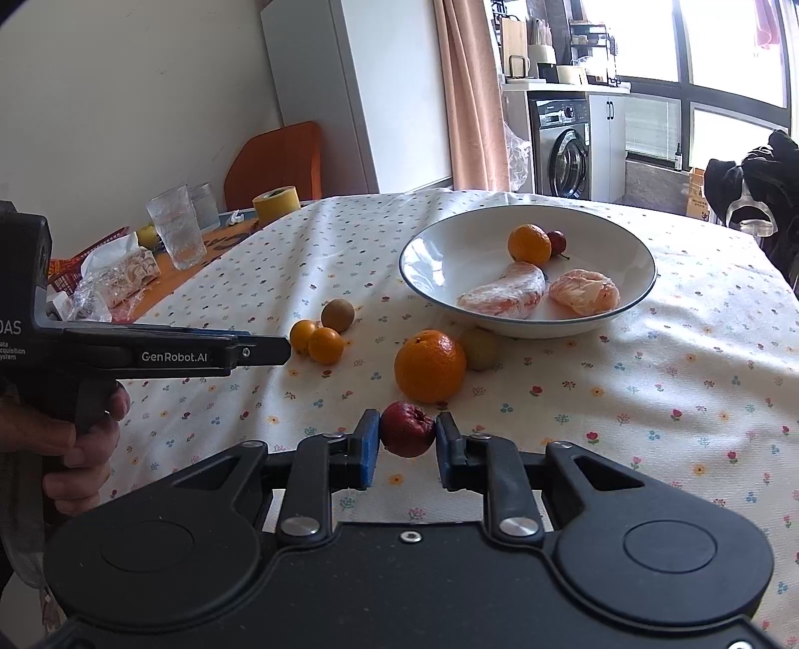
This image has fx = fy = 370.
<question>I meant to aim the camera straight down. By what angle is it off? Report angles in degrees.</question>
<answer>55</answer>
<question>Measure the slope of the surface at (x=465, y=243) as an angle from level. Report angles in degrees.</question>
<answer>39</answer>
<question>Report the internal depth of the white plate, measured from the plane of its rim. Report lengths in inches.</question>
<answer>1.3</answer>
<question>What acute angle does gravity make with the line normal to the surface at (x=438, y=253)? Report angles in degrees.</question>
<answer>42</answer>
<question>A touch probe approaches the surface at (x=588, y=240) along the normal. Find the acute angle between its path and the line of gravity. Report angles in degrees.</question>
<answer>38</answer>
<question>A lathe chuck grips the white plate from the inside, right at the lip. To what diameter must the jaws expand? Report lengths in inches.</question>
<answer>7.7</answer>
